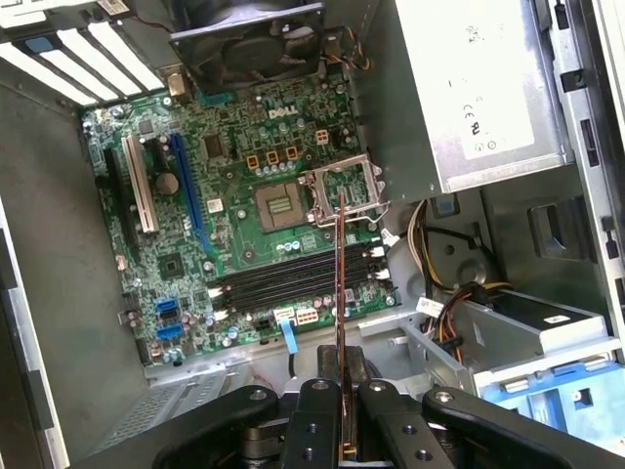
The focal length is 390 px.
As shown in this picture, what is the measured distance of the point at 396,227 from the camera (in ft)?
1.211

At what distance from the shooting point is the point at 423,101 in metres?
0.220

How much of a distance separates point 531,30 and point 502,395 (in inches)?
8.32

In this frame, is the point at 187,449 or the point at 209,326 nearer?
the point at 187,449

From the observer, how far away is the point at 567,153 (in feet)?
0.729

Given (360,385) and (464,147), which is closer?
(360,385)

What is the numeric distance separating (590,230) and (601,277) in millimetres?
29

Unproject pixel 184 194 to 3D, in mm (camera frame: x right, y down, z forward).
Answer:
(-117, -40, 348)

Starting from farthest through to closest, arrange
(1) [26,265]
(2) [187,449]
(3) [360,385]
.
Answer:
(1) [26,265]
(3) [360,385]
(2) [187,449]

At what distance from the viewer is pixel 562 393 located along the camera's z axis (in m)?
0.215

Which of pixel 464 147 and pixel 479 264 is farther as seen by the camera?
pixel 479 264

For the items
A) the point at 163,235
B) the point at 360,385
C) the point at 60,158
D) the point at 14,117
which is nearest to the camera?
the point at 360,385

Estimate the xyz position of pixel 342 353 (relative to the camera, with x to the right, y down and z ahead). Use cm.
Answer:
(1.1, 4.3, 14.6)

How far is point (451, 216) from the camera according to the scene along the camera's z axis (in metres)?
0.375

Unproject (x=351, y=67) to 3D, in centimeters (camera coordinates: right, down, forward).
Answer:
(3.5, -15.7, 35.2)

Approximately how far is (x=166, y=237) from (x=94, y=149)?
0.339 ft

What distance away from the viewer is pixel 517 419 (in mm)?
94

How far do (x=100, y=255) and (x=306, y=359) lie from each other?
8.29 inches

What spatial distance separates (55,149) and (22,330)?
6.61 inches

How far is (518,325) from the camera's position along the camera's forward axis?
0.247 metres

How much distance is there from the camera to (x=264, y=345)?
368 millimetres

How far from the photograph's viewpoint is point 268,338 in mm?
361

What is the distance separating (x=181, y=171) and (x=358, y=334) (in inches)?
8.94
